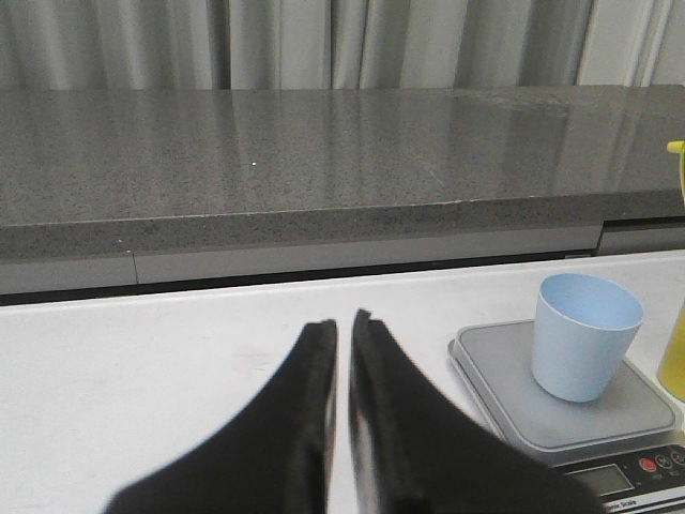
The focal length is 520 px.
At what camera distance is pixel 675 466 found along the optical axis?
392 millimetres

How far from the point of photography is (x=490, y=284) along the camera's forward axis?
25.22 inches

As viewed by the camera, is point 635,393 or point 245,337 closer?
point 635,393

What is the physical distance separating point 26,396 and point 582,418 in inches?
18.14

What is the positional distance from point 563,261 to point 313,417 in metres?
0.686

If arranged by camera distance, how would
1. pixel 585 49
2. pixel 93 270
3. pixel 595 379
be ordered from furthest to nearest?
pixel 585 49 > pixel 93 270 > pixel 595 379

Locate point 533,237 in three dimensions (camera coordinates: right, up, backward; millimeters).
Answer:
(246, -5, -683)

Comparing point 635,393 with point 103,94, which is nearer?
point 635,393

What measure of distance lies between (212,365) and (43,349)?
0.544 ft

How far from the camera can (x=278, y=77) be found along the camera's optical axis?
3.745ft

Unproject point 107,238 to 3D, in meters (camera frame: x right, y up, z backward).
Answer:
(-0.248, -0.005, -0.556)

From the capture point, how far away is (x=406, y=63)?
3.949 feet

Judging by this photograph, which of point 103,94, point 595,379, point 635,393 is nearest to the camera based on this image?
point 595,379

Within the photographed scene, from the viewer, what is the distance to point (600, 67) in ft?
4.096

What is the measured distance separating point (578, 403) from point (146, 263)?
0.448 metres

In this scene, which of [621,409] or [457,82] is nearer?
[621,409]

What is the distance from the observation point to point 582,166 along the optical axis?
29.26 inches

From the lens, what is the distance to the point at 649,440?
15.86 inches

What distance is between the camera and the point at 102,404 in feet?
1.479

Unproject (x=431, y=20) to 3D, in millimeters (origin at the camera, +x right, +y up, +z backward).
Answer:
(194, 465, -1156)

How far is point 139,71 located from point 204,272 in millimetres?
647

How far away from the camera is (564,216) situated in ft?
2.169

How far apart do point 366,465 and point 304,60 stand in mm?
1116
